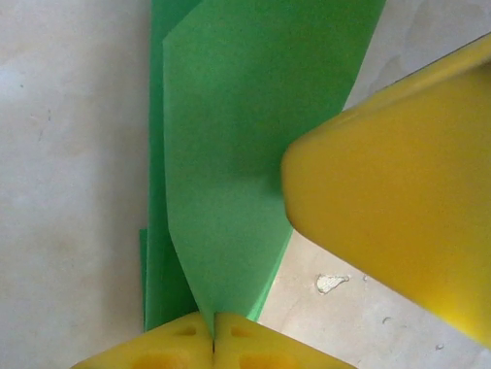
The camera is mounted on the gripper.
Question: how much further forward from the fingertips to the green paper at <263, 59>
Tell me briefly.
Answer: 0.9 inches ahead.

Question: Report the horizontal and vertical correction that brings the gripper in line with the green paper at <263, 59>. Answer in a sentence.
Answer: The offset is 0.4 inches to the right and 2.4 inches up.

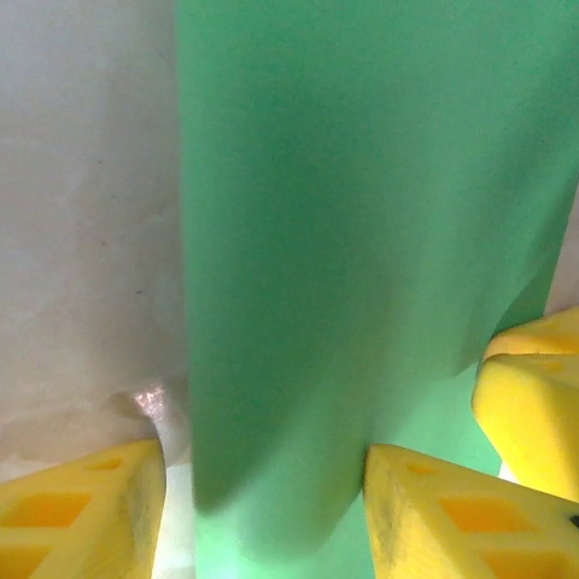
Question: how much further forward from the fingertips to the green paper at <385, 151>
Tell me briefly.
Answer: 0.8 inches ahead.

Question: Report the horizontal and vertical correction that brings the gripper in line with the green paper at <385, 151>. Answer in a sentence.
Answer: The offset is 0.9 inches to the right and 2.2 inches up.

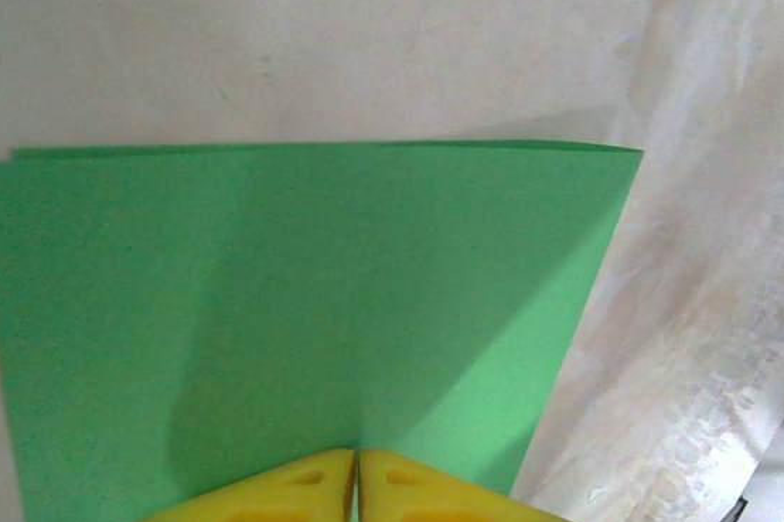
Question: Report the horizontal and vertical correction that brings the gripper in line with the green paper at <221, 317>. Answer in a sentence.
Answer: The offset is 0.6 inches to the left and 1.5 inches up.

